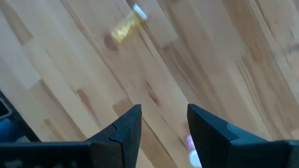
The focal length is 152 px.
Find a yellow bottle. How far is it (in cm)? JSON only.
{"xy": [126, 25], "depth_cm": 26.1}
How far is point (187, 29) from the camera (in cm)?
25.7
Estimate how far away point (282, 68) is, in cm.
25.9
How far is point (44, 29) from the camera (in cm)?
27.5
